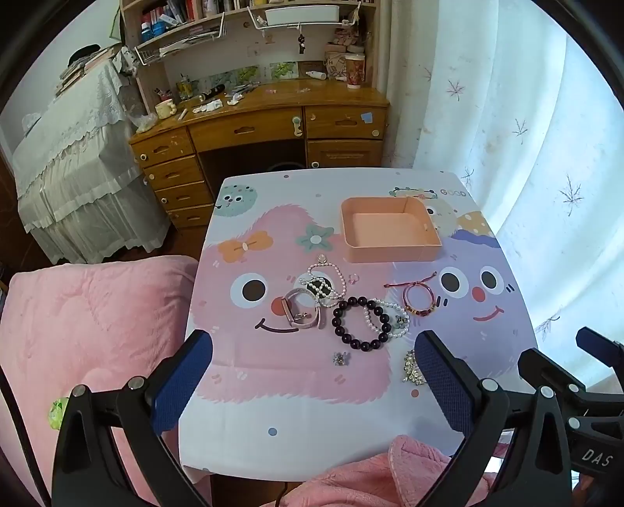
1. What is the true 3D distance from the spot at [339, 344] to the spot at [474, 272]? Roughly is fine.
31 cm.
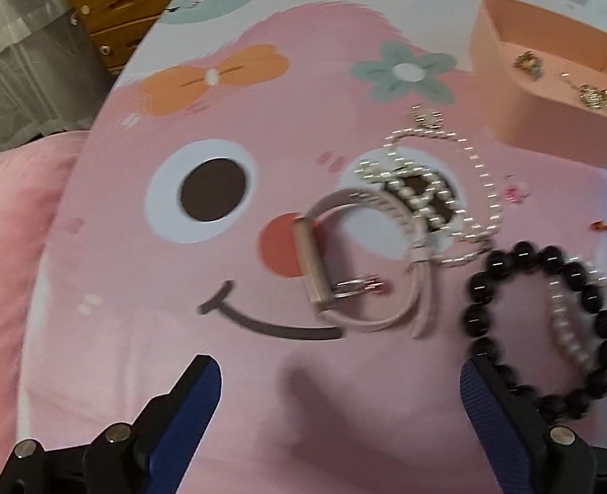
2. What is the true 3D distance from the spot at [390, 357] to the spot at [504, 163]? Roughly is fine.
13 cm.
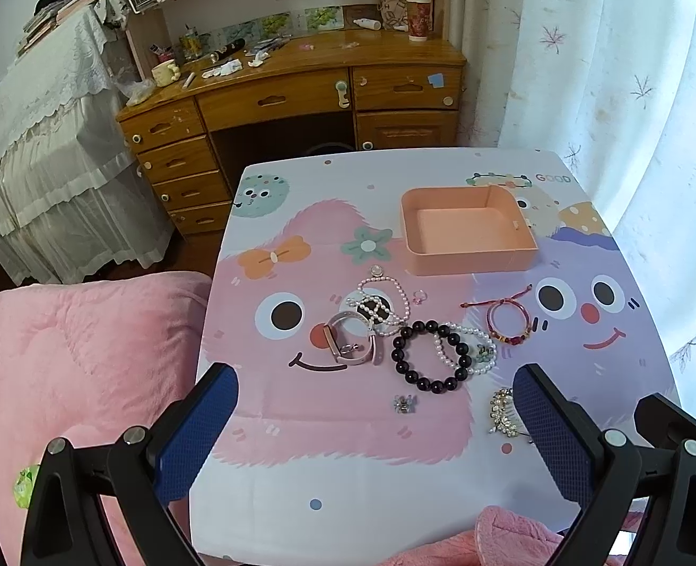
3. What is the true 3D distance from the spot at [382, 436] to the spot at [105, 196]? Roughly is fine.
127 cm.
